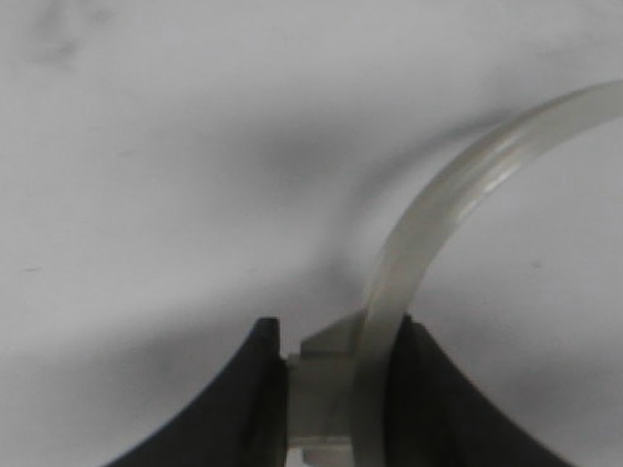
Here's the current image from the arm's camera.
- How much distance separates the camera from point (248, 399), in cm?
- 9.1cm.
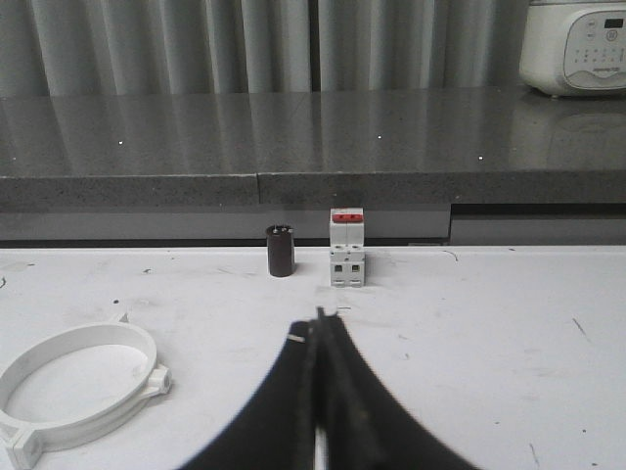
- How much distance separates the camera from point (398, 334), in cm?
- 43.2cm.
